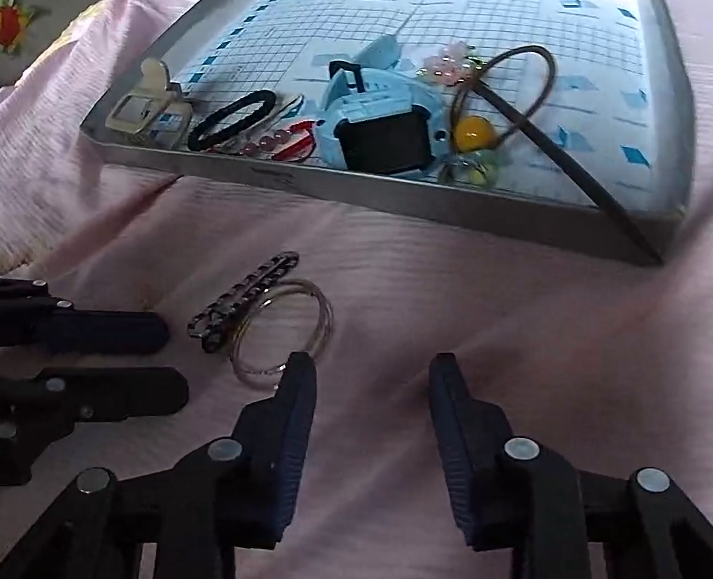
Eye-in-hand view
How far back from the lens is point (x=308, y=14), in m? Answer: roughly 0.295 m
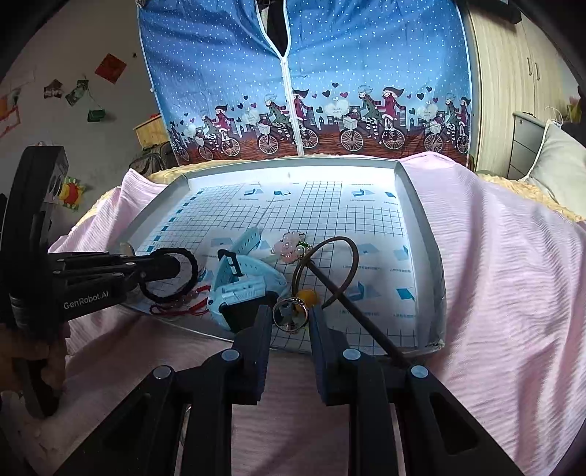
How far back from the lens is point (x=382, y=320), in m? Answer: roughly 0.146 m
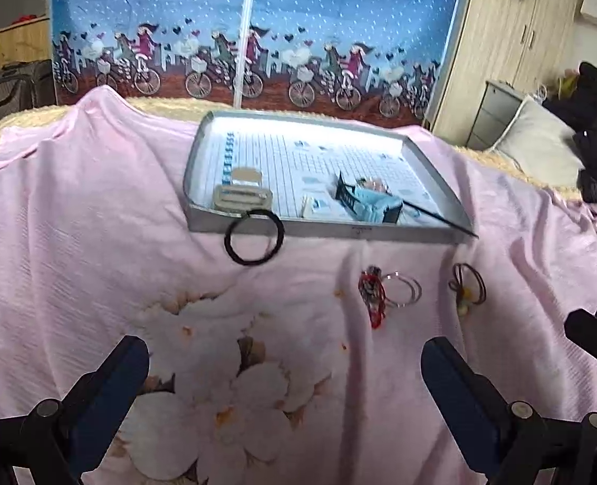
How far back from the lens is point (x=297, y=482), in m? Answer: roughly 0.146 m
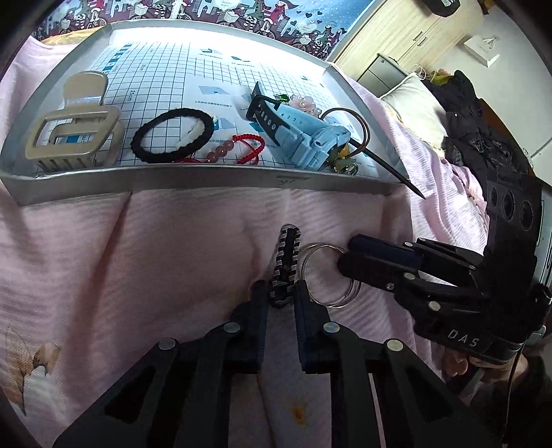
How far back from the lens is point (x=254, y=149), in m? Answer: roughly 0.145 m
